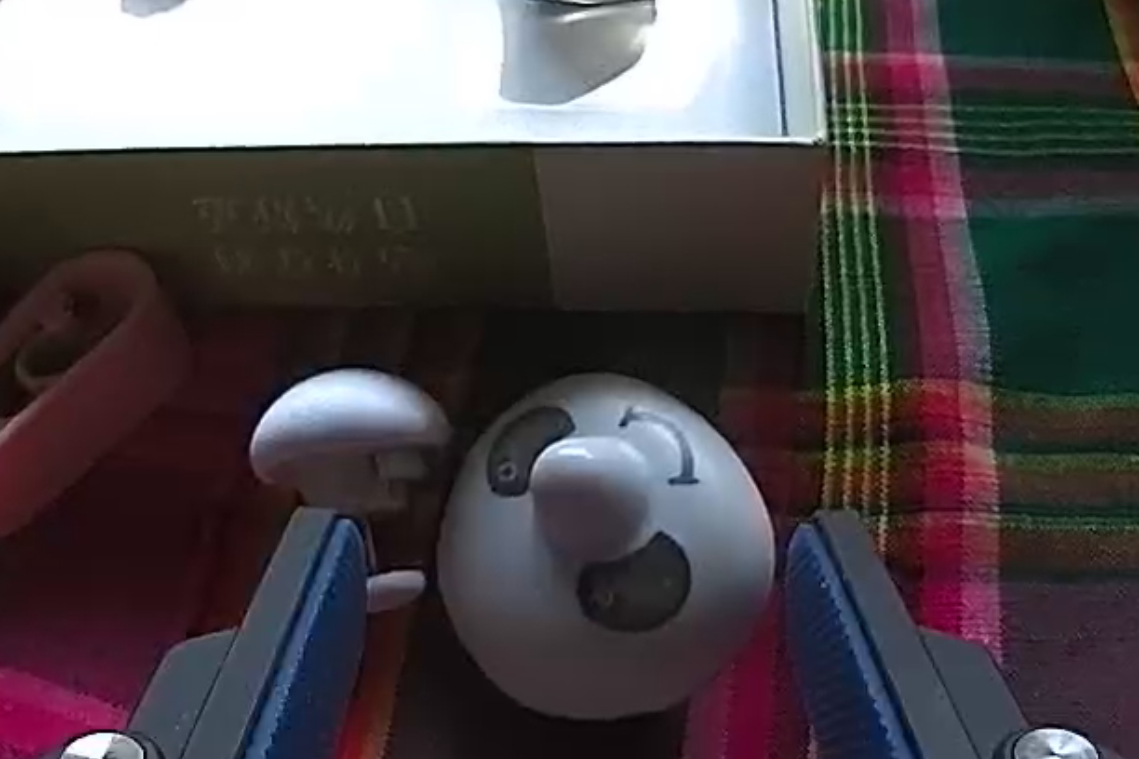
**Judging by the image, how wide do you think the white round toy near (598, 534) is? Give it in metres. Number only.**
0.039

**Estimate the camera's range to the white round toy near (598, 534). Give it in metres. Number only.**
0.125

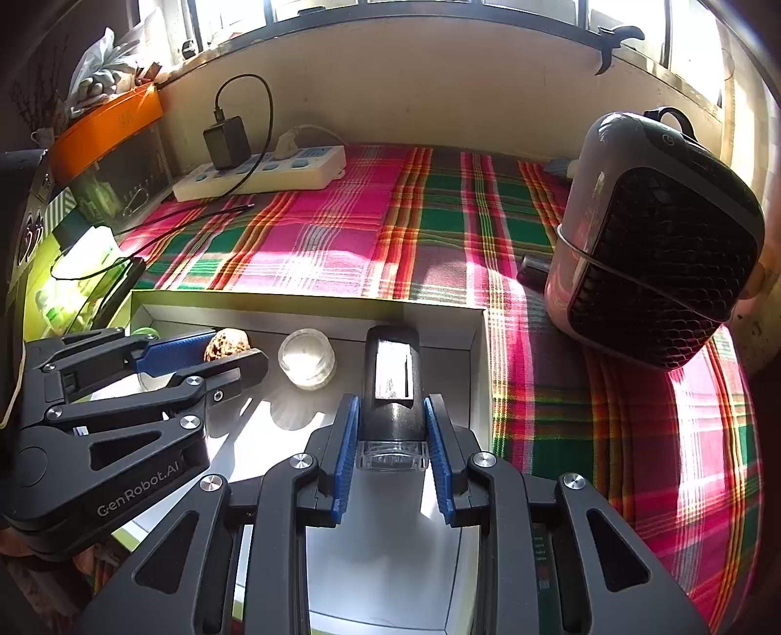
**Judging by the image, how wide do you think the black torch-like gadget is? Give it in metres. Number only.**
0.023

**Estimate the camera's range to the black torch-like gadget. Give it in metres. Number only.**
0.101

